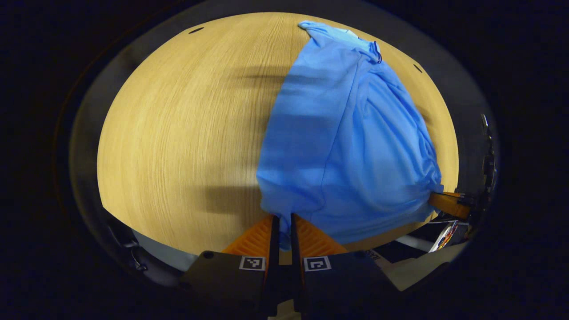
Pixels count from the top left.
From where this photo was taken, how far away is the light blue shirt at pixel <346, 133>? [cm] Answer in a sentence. Relative to the camera, the light blue shirt at pixel <346, 133> sits at a depth of 15.8cm.
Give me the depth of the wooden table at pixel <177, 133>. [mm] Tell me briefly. The wooden table at pixel <177, 133> sits 159mm from the camera.
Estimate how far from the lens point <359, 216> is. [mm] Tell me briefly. The depth of point <359, 216> is 160mm.
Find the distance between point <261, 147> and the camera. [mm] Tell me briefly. The camera sees point <261, 147> at a depth of 165mm.
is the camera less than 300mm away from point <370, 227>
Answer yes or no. Yes
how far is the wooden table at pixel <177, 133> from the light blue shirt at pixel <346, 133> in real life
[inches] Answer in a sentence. A straight line from the light blue shirt at pixel <346, 133> to the wooden table at pixel <177, 133> would be 9.0in long.
